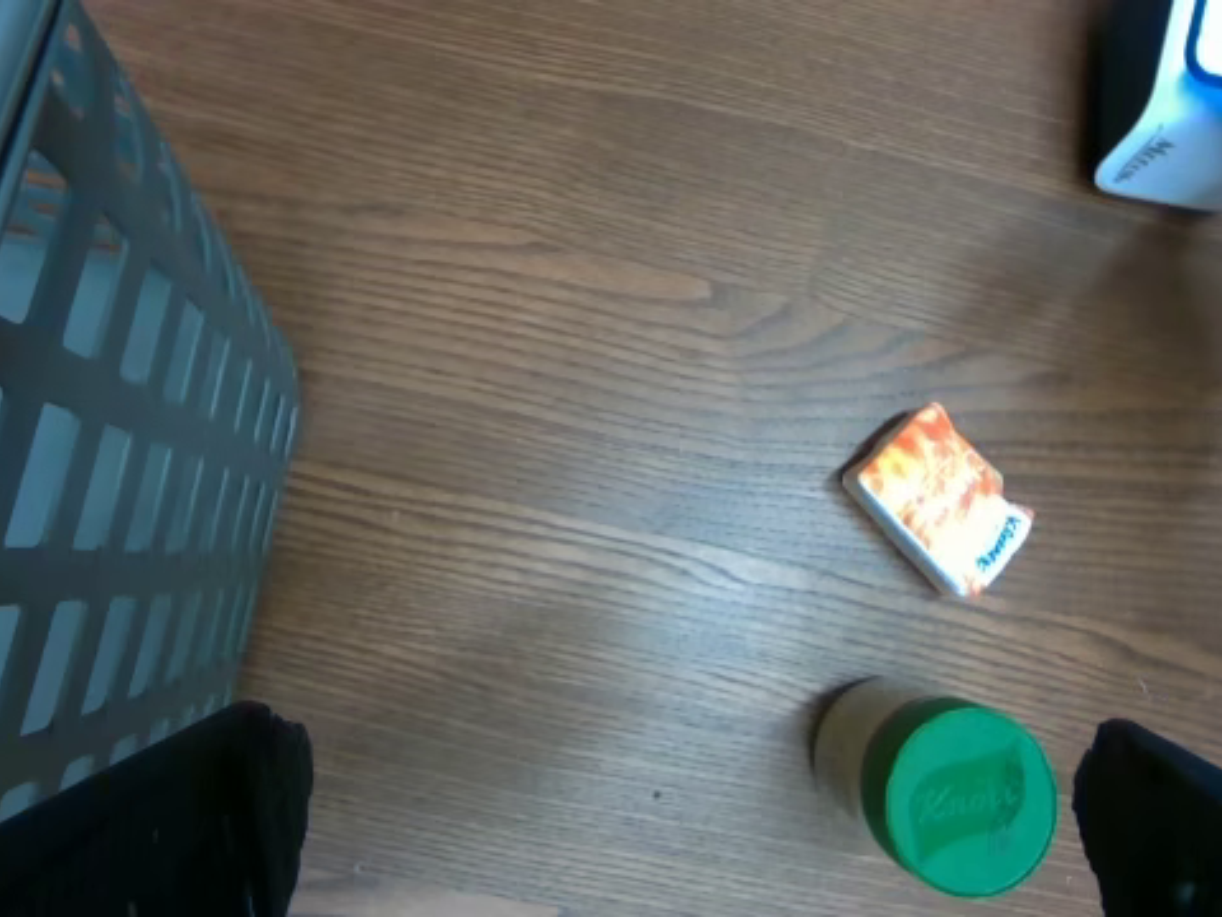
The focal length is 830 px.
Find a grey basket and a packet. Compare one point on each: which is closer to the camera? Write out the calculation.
Grey basket: at (82, 406), depth ≈ 15.8 cm
Packet: at (925, 485), depth ≈ 36.4 cm
Depths: 15.8 < 36.4
Closer to the camera: grey basket
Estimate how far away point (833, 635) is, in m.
0.38
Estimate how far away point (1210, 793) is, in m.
0.07
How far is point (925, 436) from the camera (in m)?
0.37
